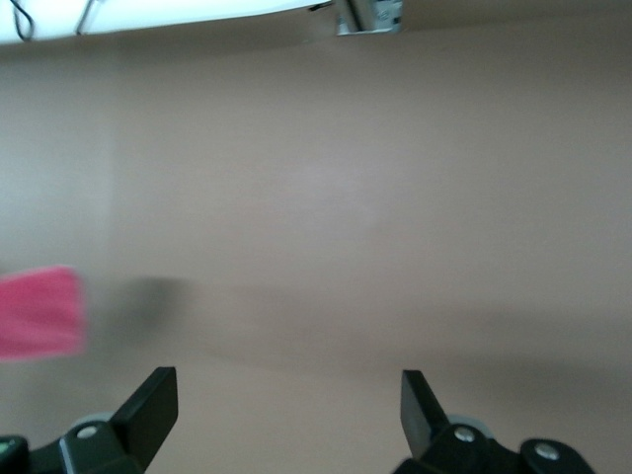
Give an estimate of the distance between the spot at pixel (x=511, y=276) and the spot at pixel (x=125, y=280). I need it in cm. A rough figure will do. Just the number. 59
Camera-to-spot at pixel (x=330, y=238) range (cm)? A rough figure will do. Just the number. 54
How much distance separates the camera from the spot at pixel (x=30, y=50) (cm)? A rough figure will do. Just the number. 71
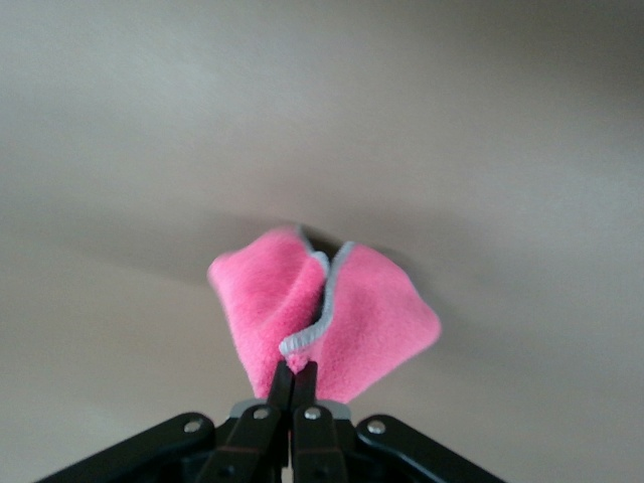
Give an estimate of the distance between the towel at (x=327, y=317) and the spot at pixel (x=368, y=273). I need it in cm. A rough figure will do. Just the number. 6
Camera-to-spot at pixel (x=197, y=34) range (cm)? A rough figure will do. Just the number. 31
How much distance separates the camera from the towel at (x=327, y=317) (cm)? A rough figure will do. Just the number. 18
